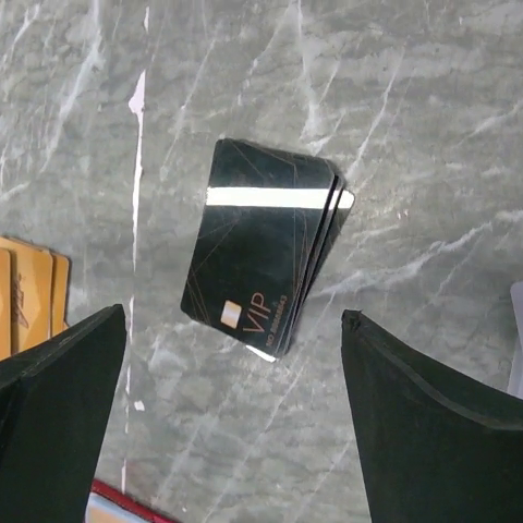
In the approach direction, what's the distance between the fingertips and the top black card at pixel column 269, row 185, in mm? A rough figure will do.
72mm.
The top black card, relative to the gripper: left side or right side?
Right.
